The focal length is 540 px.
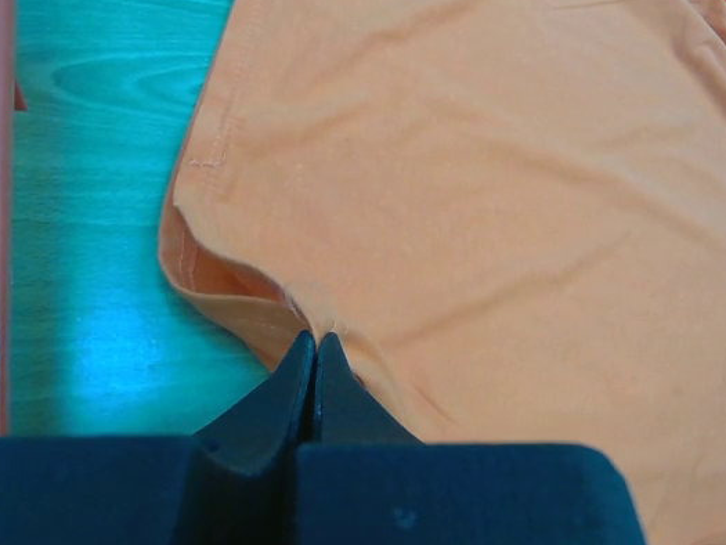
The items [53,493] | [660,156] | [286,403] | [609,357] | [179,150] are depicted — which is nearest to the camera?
[53,493]

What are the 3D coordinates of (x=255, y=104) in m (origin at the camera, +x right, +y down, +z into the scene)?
(-0.050, -0.077, 0.248)

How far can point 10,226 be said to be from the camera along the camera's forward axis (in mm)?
135

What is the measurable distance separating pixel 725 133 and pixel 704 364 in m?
0.17

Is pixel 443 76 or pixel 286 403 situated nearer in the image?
pixel 286 403

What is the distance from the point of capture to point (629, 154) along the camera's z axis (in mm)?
341

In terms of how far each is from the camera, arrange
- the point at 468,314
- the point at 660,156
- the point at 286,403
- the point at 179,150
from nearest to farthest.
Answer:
the point at 286,403, the point at 179,150, the point at 468,314, the point at 660,156

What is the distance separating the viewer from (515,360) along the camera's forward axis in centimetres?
27.4

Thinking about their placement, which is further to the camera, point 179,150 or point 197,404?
point 179,150

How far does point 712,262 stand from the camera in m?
0.35

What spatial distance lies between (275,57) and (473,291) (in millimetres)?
149

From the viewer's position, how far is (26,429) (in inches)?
7.36

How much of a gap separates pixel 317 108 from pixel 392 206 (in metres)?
0.06

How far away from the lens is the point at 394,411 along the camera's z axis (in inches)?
8.97

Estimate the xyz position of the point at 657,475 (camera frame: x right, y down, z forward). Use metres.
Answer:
(0.155, 0.107, 0.287)

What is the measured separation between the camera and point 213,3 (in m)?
0.26

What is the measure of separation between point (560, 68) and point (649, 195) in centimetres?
9.5

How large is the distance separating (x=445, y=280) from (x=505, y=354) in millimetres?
48

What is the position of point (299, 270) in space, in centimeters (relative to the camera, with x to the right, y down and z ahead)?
(-2.8, -0.1, 24.0)

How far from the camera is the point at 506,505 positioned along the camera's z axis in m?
0.03

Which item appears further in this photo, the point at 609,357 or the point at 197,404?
the point at 609,357

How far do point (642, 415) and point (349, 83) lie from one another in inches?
9.21

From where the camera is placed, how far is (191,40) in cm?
24.9
